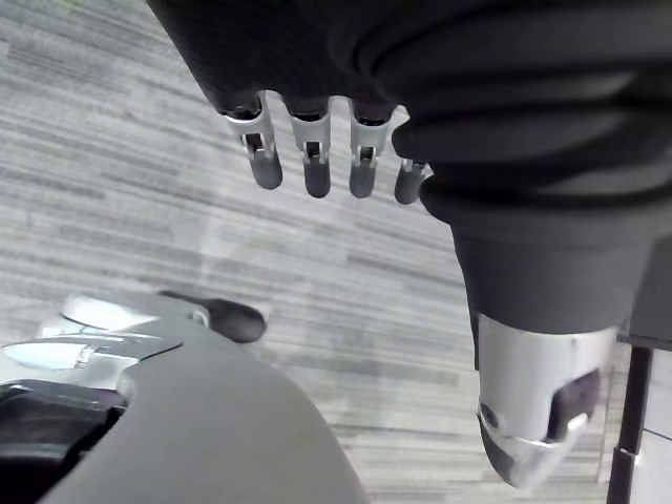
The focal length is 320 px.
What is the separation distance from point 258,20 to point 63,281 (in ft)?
2.114

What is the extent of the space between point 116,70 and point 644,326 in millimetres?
1048

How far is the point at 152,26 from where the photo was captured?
1.896 ft

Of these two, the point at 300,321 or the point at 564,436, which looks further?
the point at 300,321

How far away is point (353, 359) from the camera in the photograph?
69.2 cm

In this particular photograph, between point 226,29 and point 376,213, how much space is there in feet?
2.151

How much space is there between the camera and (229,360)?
153 millimetres

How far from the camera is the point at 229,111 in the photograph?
0.123 metres

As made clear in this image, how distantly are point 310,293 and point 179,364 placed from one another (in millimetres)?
516

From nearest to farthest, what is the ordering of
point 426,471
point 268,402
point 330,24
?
point 330,24 < point 268,402 < point 426,471

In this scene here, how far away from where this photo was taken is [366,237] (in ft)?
2.323

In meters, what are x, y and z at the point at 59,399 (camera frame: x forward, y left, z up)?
(0.125, 0.115, -0.055)

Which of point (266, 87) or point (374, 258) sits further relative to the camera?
point (374, 258)

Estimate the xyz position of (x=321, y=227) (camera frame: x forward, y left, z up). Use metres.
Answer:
(0.673, 0.055, 0.072)

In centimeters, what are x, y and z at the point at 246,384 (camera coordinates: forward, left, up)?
(13.8, 4.4, -5.4)

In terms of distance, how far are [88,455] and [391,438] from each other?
29.36 inches

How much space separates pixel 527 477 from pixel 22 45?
842mm

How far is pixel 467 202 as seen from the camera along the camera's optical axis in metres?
0.065

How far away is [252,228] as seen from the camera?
2.052 ft

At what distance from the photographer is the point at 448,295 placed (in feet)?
2.568

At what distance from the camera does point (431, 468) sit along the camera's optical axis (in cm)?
75.4

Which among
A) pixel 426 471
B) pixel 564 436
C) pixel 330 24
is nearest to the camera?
pixel 330 24
